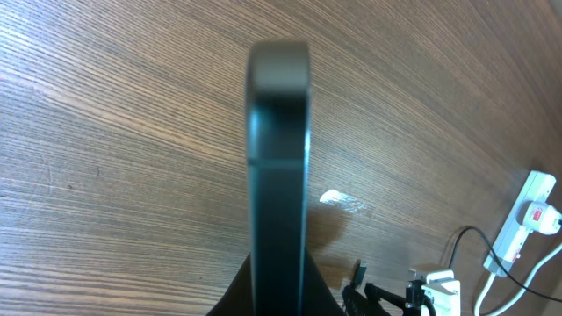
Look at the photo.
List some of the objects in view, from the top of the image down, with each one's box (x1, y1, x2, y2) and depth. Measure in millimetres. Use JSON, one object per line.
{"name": "white power strip", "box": [483, 171, 556, 277], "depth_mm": 501}
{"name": "white power adapter", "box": [520, 201, 562, 235], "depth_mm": 473}

